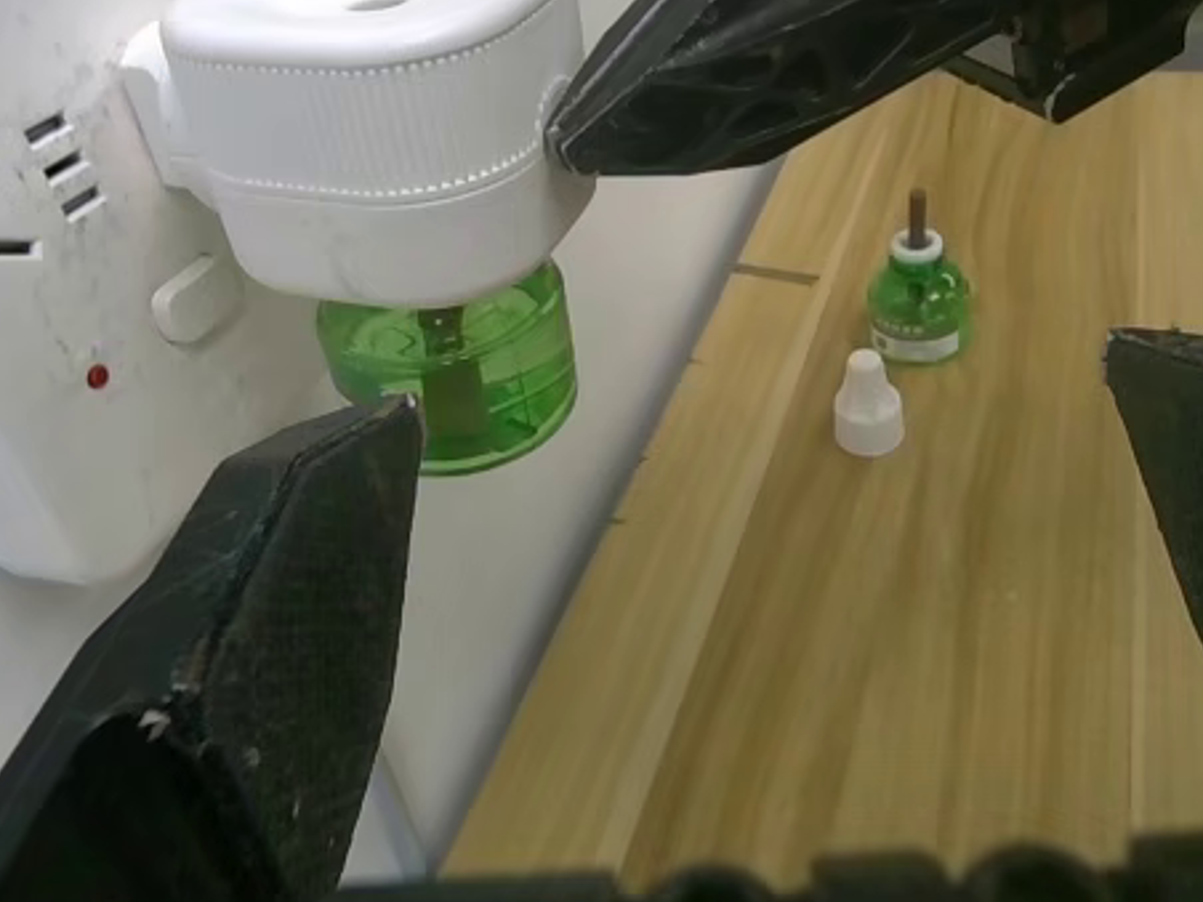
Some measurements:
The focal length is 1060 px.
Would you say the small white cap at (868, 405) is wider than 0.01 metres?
yes
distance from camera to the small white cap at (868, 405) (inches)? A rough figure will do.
around 16 inches
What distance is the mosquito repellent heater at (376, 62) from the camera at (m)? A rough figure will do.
around 0.13 metres
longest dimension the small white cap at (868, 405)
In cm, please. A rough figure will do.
around 4 centimetres
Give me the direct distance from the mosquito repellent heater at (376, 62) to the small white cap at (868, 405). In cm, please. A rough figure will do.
around 30 centimetres
